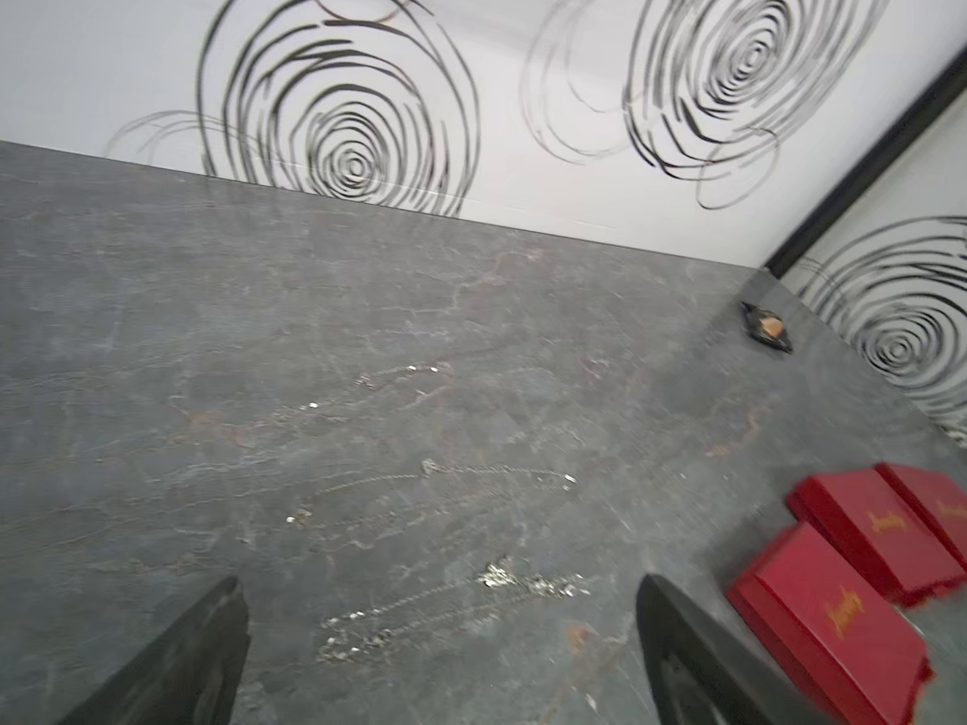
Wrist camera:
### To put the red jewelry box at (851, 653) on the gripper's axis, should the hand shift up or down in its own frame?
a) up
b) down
b

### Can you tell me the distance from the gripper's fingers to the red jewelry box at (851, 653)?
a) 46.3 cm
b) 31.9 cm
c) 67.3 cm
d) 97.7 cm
b

